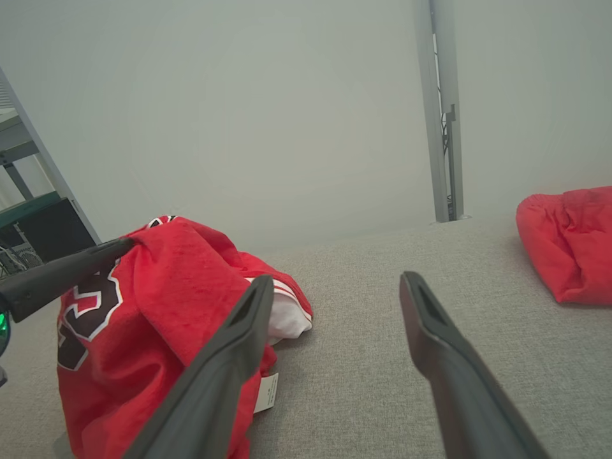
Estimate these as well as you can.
1. Looking at this photo, what's the depth of point x=524, y=162?
67.0 cm
2. Next, the distance between point x=352, y=347 and the jersey at pixel x=166, y=287.
15.8 cm
3. Estimate the camera's range to the jersey at pixel x=166, y=287.
19.5 cm
4. If I'm looking through this camera, how far away is point x=563, y=349?
20.8 cm
